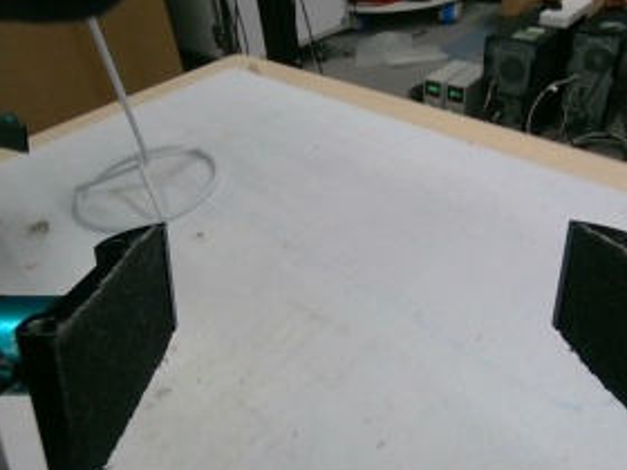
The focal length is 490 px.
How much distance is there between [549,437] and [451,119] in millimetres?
325

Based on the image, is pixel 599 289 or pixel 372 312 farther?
pixel 372 312

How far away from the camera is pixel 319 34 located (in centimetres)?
254.3

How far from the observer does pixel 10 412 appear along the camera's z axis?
27.9 centimetres

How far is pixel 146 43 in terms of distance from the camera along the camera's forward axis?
185.6 centimetres

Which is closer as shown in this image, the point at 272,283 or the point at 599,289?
the point at 599,289

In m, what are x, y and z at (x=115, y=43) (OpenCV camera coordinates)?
(-0.733, -0.709, 1.782)

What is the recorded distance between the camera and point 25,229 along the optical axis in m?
0.430

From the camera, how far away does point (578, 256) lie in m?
0.096

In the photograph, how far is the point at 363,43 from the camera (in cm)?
256.8

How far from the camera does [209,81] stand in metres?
0.654

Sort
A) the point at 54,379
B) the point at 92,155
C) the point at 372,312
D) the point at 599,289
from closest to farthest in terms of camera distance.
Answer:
the point at 54,379 → the point at 599,289 → the point at 372,312 → the point at 92,155

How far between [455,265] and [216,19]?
2106 millimetres

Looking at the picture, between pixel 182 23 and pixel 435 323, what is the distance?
2378 mm

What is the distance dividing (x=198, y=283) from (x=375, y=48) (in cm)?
239.5

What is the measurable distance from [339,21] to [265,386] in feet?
8.756

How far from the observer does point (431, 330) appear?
280mm

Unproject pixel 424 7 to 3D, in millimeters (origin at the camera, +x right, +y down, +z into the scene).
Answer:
(642, -1318, 2797)

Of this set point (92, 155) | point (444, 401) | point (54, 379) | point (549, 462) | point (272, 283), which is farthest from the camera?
point (92, 155)

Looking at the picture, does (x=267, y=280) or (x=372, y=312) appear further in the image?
(x=267, y=280)

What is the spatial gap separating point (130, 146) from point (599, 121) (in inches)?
60.13

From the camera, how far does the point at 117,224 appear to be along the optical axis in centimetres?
41.4

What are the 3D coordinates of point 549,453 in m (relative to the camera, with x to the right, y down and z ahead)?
(0.106, 0.098, 0.217)
